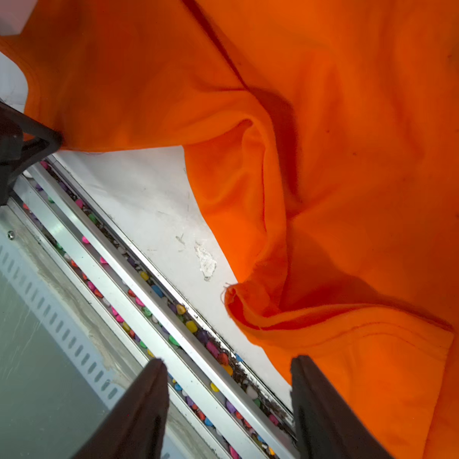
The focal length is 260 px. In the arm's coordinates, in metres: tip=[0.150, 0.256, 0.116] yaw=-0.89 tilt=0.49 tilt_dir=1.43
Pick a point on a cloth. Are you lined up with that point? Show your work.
Cloth: pixel (385, 132)
Going straight down, the gripper lands at: (270, 292)
Gap right in the picture ≈ 0.062 m
Gap up in the picture ≈ 0.093 m
Picture right, in the arm's axes = (cos(yaw), sin(yaw)) = (cos(-0.89), sin(-0.89)) = (0.629, -0.777)
Picture up, in the arm's axes = (-sin(yaw), cos(yaw)) = (0.777, 0.629)
Move = gap right · picture right + gap up · picture up = 0.062 · (0.629, -0.777) + 0.093 · (0.777, 0.629) = (0.111, 0.010) m
Goal = tip + move = (0.150, 0.256) + (0.111, 0.010) = (0.261, 0.266) m
Length of the move = √(0.111² + 0.010²) = 0.111 m
Lined up (within 0.02 m)? 0.111 ≥ 0.02, so no
